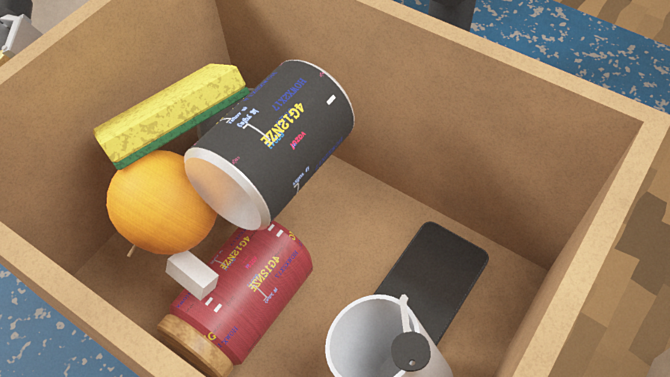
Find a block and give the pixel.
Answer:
(191, 274)

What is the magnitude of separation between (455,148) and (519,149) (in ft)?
0.198

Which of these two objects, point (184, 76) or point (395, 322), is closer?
point (395, 322)

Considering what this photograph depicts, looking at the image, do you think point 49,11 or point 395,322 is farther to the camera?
point 49,11

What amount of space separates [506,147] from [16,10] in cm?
43.0

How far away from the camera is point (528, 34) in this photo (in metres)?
0.722

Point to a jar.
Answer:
(238, 298)

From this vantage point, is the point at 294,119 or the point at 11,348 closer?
the point at 294,119

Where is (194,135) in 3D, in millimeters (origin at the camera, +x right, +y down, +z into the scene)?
(-149, -56, 617)

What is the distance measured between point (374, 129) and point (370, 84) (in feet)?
0.188

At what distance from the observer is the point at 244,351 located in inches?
18.39

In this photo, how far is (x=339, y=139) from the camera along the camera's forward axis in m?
0.424

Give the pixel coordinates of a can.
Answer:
(270, 144)

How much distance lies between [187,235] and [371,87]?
0.654 ft

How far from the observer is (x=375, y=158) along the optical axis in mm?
581

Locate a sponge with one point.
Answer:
(170, 113)

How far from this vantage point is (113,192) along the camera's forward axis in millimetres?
417

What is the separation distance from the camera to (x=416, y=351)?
1.256ft

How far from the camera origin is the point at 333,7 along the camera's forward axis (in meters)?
0.456

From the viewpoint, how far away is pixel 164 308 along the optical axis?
53.7 centimetres

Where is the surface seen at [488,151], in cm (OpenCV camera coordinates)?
(12.4, -3.0, 47.1)
